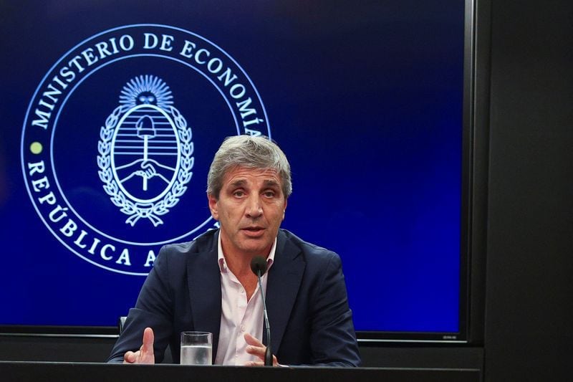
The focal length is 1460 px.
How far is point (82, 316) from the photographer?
6.68 m

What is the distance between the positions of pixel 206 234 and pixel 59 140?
172cm

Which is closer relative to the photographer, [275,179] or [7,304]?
[275,179]

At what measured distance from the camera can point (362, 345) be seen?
6.58 metres

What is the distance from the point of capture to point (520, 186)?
21.6 feet

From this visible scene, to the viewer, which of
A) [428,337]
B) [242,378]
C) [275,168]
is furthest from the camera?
[428,337]

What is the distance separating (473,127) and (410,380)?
4143mm

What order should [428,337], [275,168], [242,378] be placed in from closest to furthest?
[242,378], [275,168], [428,337]

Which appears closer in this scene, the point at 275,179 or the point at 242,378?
the point at 242,378

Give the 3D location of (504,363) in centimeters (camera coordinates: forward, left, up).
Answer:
(658, -99, -78)

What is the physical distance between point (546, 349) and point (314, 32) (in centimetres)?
178

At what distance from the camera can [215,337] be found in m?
4.76

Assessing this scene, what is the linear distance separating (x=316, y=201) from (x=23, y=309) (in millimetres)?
1432

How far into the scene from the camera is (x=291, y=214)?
6.68m

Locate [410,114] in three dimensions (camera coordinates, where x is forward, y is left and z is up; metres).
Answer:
(6.65, -0.56, 0.35)

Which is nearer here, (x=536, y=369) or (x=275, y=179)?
(x=275, y=179)

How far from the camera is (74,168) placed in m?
6.71

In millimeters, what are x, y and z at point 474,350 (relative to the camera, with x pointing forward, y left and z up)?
(6570, -848, -721)

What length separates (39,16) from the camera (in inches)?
266

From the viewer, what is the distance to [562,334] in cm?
656

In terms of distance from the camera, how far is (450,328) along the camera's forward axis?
6585mm

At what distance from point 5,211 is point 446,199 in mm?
2028

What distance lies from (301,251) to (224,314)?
40 centimetres
